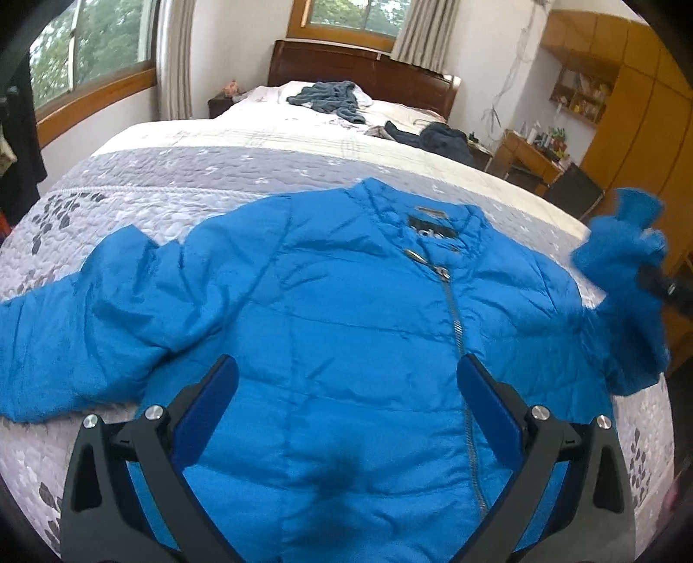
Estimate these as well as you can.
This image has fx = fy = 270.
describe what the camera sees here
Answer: A bright blue puffer jacket is spread out on a patterned bed cover in a bedroom, with gripper jaws in the foreground and another bed with clothes on it further back.
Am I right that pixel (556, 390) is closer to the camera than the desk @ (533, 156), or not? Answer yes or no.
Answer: Yes
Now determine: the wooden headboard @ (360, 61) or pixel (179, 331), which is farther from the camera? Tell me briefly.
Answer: That's the wooden headboard @ (360, 61).
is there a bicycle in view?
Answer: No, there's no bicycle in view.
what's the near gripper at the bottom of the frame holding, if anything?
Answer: Nothing is clamped between its jaws, which are open over the jacket.
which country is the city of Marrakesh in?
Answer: Marrakesh is in Morocco.
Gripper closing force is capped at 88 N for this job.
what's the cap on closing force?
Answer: The closing force is capped at 88 N.
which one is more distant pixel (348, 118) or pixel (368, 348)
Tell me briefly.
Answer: Pixel (348, 118) is the farther one.
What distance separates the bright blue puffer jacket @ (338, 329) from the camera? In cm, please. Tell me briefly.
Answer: Depth: 19.7 centimeters.
